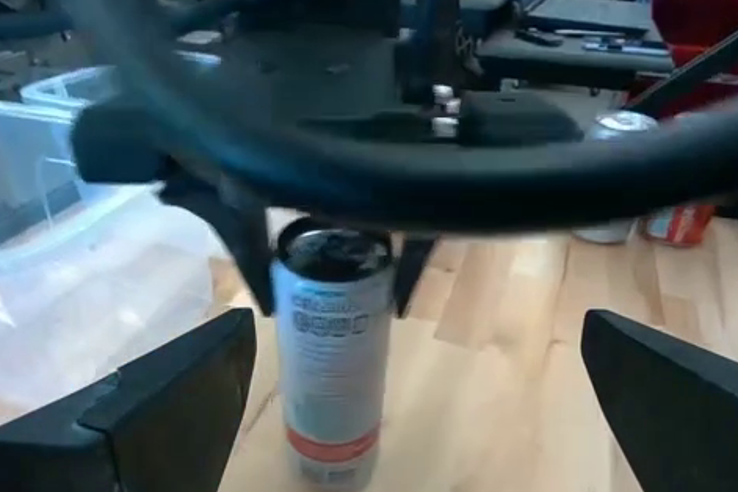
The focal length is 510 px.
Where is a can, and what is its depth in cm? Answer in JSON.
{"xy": [334, 267], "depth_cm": 22.0}
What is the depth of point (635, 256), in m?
0.50
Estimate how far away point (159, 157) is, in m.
0.18
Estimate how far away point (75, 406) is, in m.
0.06
